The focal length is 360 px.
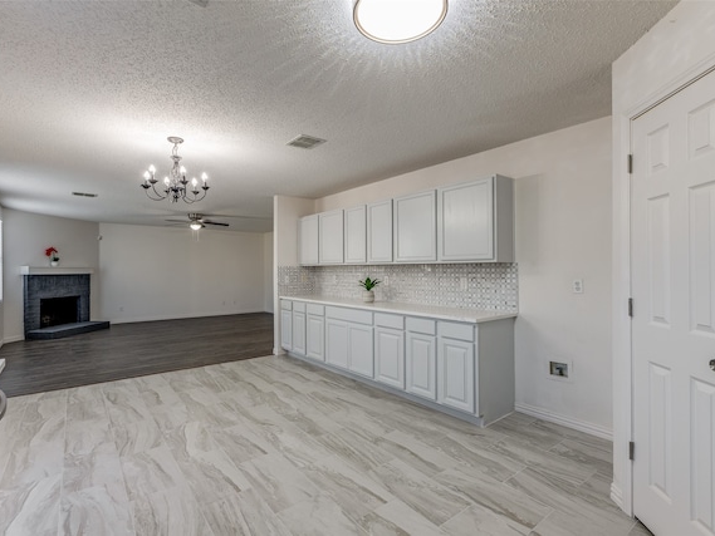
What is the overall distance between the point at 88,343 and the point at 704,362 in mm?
8145

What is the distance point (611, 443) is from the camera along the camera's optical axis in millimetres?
2696

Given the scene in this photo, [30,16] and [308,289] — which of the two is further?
[308,289]

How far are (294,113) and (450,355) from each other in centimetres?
239

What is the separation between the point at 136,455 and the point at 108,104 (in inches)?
98.4

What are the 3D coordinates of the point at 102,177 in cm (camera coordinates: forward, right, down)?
(445, -318, -113)

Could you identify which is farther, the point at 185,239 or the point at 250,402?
the point at 185,239

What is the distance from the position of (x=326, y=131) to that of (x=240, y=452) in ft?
8.67

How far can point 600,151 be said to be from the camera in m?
2.83

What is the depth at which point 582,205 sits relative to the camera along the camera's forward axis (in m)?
2.92

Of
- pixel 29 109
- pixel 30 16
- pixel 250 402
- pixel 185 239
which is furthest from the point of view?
pixel 185 239

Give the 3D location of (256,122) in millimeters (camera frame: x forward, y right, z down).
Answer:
(2883, -810, -1173)

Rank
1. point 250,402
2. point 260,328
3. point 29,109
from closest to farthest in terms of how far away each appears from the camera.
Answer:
1. point 29,109
2. point 250,402
3. point 260,328

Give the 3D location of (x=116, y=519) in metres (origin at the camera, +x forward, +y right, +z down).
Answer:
(1.91, -1.29, 1.34)

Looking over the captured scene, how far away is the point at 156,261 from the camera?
9.31m

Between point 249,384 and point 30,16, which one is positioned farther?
point 249,384

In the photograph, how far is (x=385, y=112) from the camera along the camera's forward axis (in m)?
2.73

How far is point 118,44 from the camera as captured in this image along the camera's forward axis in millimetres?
1850

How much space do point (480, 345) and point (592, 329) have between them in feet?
2.85

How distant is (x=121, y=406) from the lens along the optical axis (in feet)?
11.5

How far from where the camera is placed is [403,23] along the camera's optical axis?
1551mm

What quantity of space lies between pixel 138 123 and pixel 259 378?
2982mm

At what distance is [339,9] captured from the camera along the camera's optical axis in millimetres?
1629
